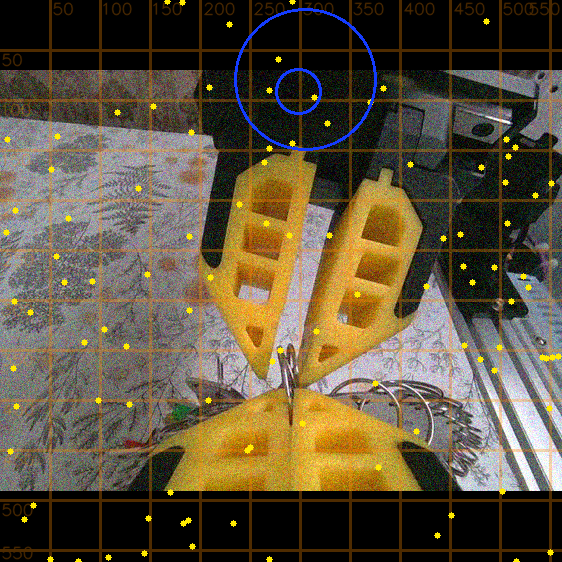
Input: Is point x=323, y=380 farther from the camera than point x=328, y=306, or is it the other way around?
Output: point x=323, y=380
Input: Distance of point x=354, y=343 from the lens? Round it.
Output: approx. 4 inches
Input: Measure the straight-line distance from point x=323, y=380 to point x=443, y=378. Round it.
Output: approx. 4 inches
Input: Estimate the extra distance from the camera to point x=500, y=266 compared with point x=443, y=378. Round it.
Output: approx. 4 inches
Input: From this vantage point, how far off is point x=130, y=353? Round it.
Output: approx. 11 inches
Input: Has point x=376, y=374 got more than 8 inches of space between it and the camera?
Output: yes
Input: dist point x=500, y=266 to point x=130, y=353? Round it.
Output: approx. 16 inches
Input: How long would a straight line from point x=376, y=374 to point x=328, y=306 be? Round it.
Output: approx. 9 inches
